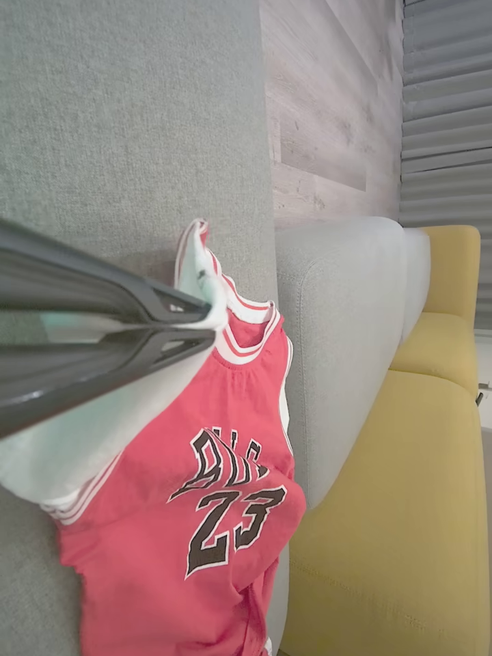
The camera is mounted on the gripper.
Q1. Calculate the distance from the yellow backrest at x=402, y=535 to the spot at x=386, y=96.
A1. 283.7 cm

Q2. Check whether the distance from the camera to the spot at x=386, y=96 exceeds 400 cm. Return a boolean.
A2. False

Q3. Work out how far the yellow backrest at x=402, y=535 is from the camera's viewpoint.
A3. 71.5 cm

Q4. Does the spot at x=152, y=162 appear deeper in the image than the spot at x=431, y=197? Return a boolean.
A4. False

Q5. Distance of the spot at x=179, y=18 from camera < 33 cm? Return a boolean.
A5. True

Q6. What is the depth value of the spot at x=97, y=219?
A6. 17.6 cm

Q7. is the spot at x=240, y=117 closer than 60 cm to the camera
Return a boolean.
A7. True

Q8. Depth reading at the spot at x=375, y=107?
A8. 216.5 cm

